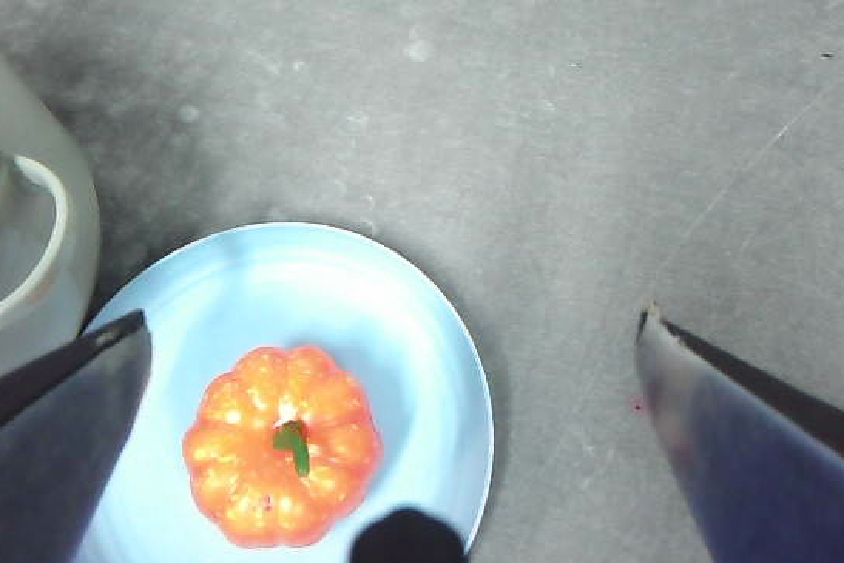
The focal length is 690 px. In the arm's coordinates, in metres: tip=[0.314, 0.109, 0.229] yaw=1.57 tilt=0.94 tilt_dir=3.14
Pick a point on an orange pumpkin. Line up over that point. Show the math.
Orange pumpkin: pixel (283, 443)
Going straight down, the gripper lands at: (386, 506)
Gap right in the picture ≈ -0.040 m
Gap up in the picture ≈ 0.013 m
Picture right, in the arm's axes = (cos(yaw), sin(yaw)) = (cos(1.57), sin(1.57)) = (0.001, 1.000)
Picture up, in the arm's axes = (-sin(yaw), cos(yaw)) = (-1.000, 0.001)
Move = gap right × picture right + gap up × picture up = -0.040 × (0.001, 1.000) + 0.013 × (-1.000, 0.001) = (-0.013, -0.040) m
Target = tip + move = (0.314, 0.109) + (-0.013, -0.040) = (0.301, 0.069) m
Length of the move = √((-0.013)² + (-0.040)²) = 0.042 m
Lined up before moving (within 0.02 m)? 0.042 ≥ 0.02, so no
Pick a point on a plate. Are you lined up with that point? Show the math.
Plate: pixel (246, 289)
Going straight down, the gripper lands at: (386, 506)
Gap right in the picture ≈ -0.074 m
Gap up in the picture ≈ 0.100 m
Picture right, in the arm's axes = (cos(yaw), sin(yaw)) = (cos(1.57), sin(1.57)) = (0.001, 1.000)
Picture up, in the arm's axes = (-sin(yaw), cos(yaw)) = (-1.000, 0.001)
Move = gap right × picture right + gap up × picture up = -0.074 × (0.001, 1.000) + 0.100 × (-1.000, 0.001) = (-0.100, -0.074) m
Target = tip + move = (0.314, 0.109) + (-0.100, -0.074) = (0.214, 0.035) m
Length of the move = √((-0.100)² + (-0.074)²) = 0.124 m
Lined up (within 0.02 m)? 0.124 ≥ 0.02, so no
